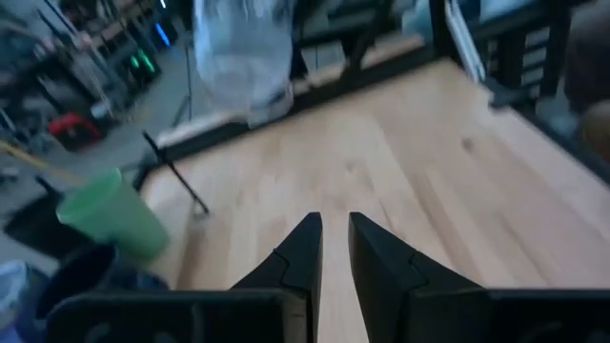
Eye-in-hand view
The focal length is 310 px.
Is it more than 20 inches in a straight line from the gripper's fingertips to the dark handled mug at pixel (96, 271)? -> no
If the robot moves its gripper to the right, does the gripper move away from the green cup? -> yes
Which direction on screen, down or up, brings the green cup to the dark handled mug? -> down
